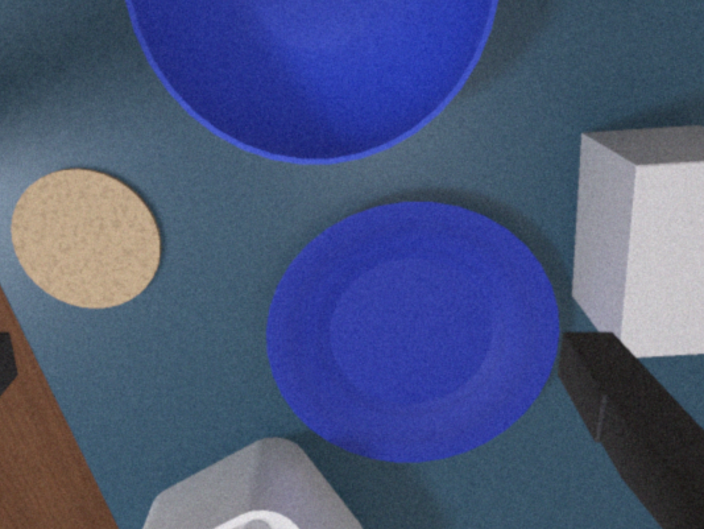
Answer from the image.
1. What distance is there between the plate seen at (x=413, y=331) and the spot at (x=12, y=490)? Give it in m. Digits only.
1.234
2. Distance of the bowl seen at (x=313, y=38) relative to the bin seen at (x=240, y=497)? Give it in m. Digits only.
0.293
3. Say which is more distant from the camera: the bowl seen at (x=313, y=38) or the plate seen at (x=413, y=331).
plate
